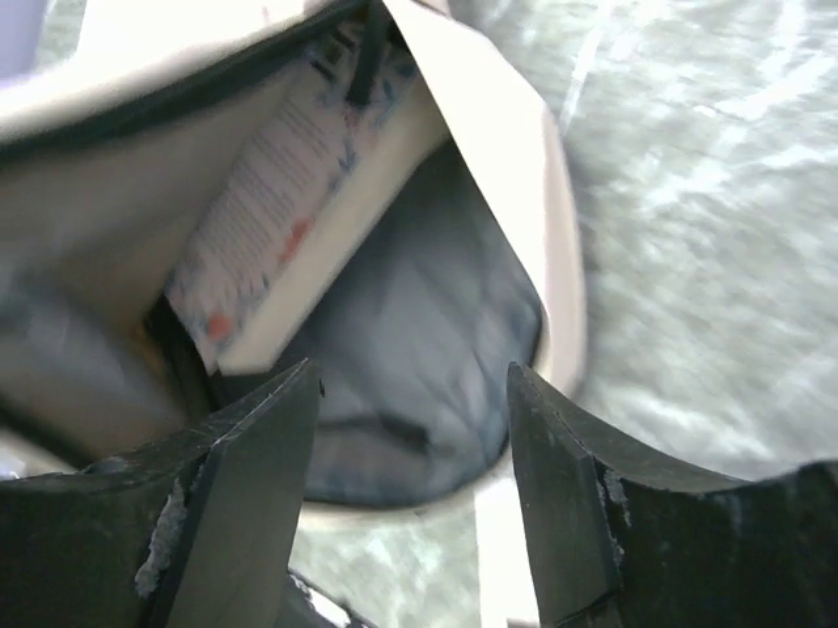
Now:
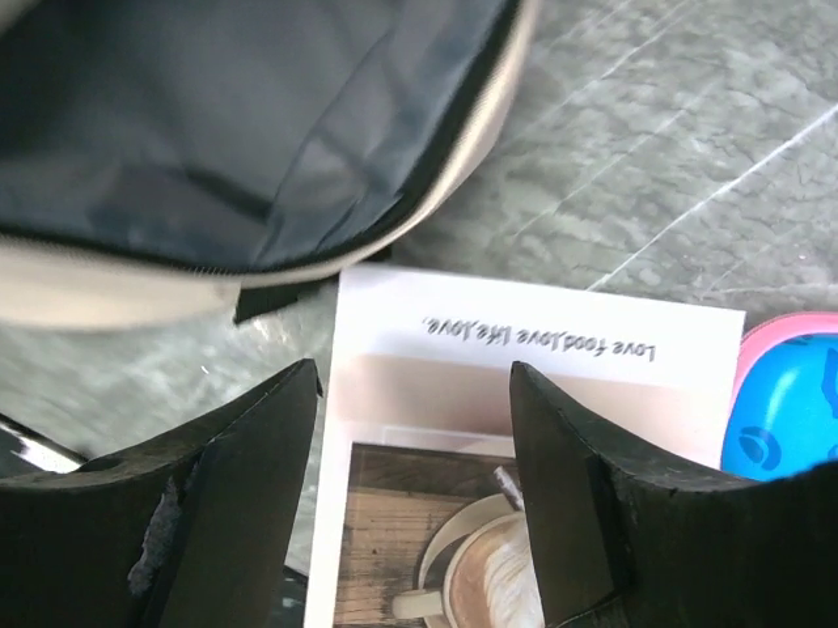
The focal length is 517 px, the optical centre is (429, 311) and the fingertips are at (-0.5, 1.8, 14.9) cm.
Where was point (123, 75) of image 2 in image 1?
[329, 356]
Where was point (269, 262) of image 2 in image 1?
[425, 495]
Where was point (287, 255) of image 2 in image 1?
[435, 489]
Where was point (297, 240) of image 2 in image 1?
[441, 476]
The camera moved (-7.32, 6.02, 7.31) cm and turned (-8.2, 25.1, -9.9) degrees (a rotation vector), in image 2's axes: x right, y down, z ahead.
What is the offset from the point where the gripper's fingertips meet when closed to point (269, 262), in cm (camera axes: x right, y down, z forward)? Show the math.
Match in image 1: (425, 495)
Lens distortion: small
Corrected for the turn = (425, 495) rotated by (8.2, -25.1, 9.9) degrees = (159, 407)
Disparity in y = 407 - 262 = 145 px
Pixels from centre = 407 - 311 = 96 px
Depth = (focal length * move down - pixels from centre * move ahead) / disparity = (517 * 6.02 - 96 * 7.31) / 145 = (3112.34 - 701.76) / 145 = 2410.58 / 145 = 16.6 cm
Right of the camera = (x - centre x) * depth / focal length = (269 - 429) * 16.6 / 517 = -5.1 cm
Down from the camera = (y - centre y) * depth / focal length = (262 - 311) * 16.6 / 517 = -1.6 cm
Offset = (right, down, depth) - fingertips = (-5.1, -1.6, 16.6) - (-0.5, 1.8, 14.9) = (-4.6, -3.4, 1.7) cm
Between the fingers? no
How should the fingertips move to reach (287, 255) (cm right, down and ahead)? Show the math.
Match in image 1: (435, 489)
Lens distortion: small
Corrected for the turn = (435, 489) rotated by (8.2, -25.1, 9.9) degrees = (172, 401)
Disparity in y = 401 - 255 = 146 px
Pixels from centre = 401 - 311 = 90 px
Depth = (focal length * move down - pixels from centre * move ahead) / disparity = (517 * 6.02 - 90 * 7.31) / 146 = (3112.34 - 657.9) / 146 = 2454.44 / 146 = 16.8 cm
Right of the camera = (x - centre x) * depth / focal length = (287 - 429) * 16.8 / 517 = -4.6 cm
Down from the camera = (y - centre y) * depth / focal length = (255 - 311) * 16.8 / 517 = -1.8 cm
Offset = (right, down, depth) - fingertips = (-4.6, -1.8, 16.8) - (-0.5, 1.8, 14.9) = (-4.1, -3.6, 1.9) cm
Between the fingers? no
